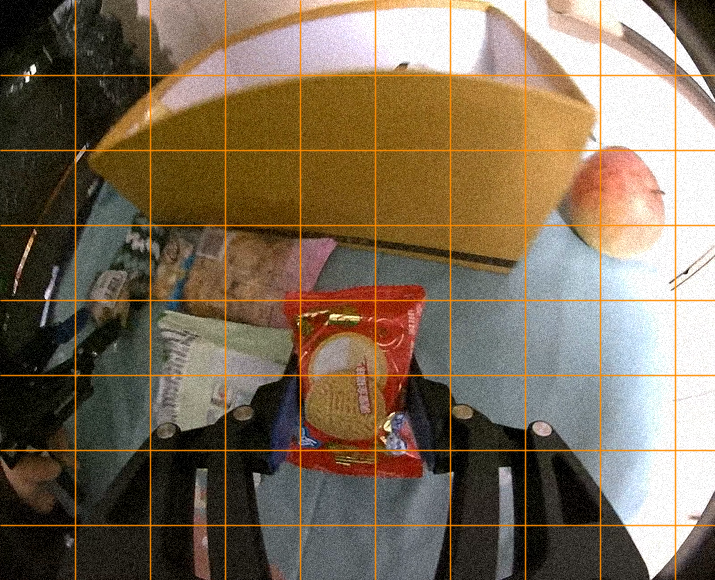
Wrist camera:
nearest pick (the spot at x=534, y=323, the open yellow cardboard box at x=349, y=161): open yellow cardboard box at x=349, y=161
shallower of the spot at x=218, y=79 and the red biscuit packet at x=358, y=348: red biscuit packet at x=358, y=348
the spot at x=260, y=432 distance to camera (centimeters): 7.4
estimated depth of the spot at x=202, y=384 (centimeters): 11.4
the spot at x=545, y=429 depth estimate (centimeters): 6.3
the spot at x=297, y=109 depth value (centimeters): 7.9
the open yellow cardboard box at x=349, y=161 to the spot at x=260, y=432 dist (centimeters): 10.3
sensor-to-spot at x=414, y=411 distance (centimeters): 9.2
